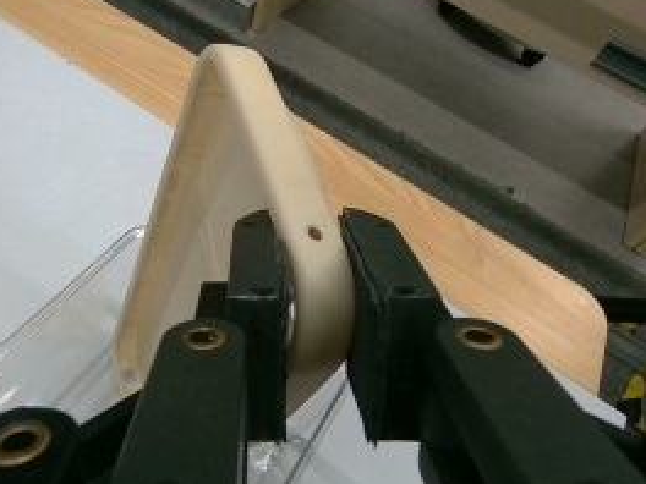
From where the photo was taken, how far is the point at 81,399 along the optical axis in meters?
0.22

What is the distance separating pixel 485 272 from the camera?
370mm

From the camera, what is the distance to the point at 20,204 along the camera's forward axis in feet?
0.88

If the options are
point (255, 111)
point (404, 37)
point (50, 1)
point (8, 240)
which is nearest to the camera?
point (255, 111)

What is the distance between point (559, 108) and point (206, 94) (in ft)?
6.11

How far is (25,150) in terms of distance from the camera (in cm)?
28.7

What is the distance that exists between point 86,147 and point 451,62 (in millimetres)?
1631

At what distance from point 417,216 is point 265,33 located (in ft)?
4.37

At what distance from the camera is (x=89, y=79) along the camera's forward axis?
1.097 feet

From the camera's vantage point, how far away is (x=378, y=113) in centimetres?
147.9

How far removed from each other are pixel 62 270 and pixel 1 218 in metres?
0.04

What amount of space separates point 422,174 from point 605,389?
0.62m

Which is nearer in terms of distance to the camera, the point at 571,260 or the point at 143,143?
the point at 143,143

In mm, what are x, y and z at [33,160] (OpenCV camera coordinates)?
(-165, -47, 285)

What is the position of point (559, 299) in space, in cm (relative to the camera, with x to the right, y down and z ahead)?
(15.7, 3.8, 37.7)

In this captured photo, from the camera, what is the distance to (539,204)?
145.8cm

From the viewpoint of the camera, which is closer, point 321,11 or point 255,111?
point 255,111

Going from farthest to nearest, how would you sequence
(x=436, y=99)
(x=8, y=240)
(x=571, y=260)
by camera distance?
(x=436, y=99) → (x=571, y=260) → (x=8, y=240)

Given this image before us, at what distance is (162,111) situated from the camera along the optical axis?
368mm

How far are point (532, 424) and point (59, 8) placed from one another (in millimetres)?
463

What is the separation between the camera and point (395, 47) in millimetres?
1696

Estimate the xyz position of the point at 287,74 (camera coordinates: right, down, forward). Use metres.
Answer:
(-0.101, -0.468, 1.464)

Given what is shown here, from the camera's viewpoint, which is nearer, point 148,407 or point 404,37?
point 148,407
